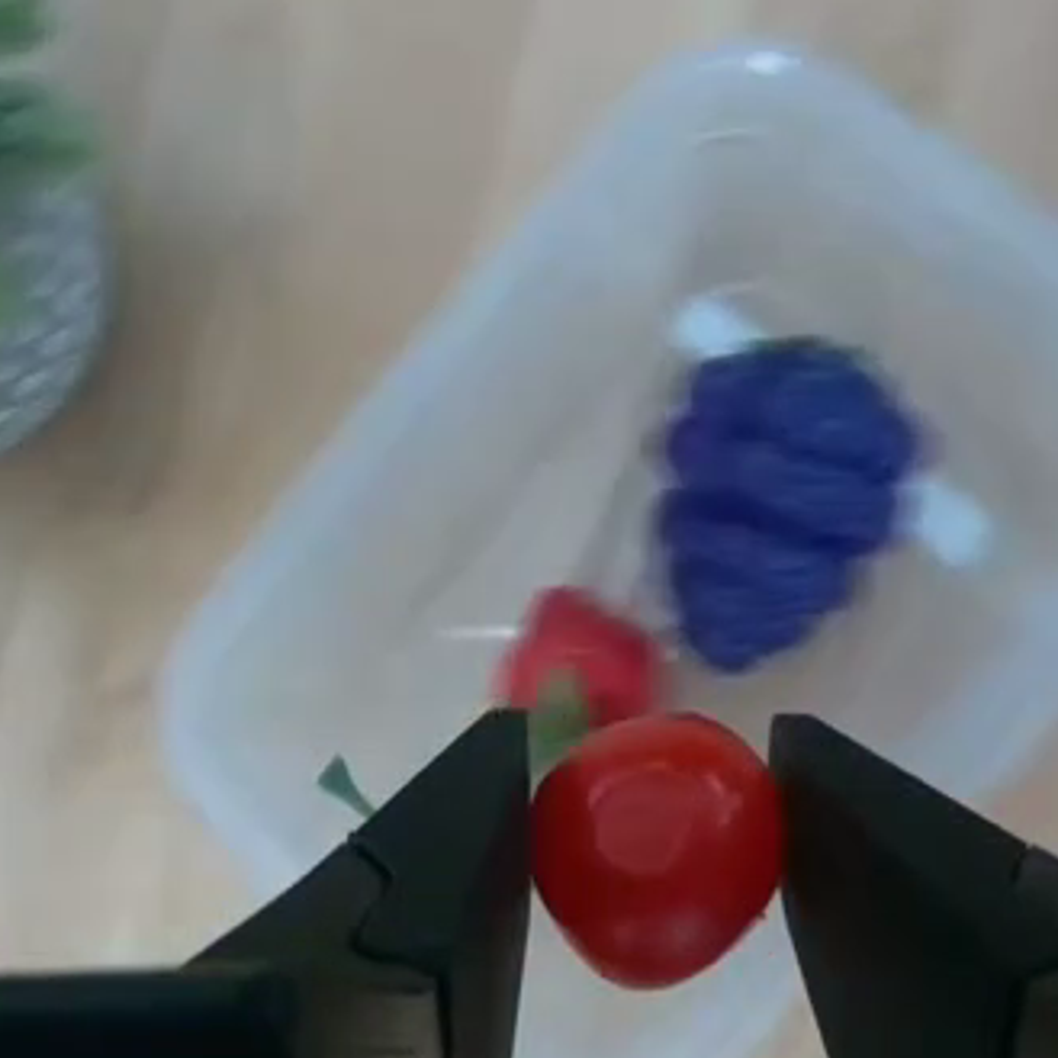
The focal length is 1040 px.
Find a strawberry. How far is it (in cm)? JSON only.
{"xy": [580, 654], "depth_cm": 20.6}
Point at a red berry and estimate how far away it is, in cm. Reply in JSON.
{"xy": [654, 844], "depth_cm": 9.4}
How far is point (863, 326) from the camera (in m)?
0.22
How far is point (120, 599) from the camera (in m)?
0.25
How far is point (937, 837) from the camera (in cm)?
7.6
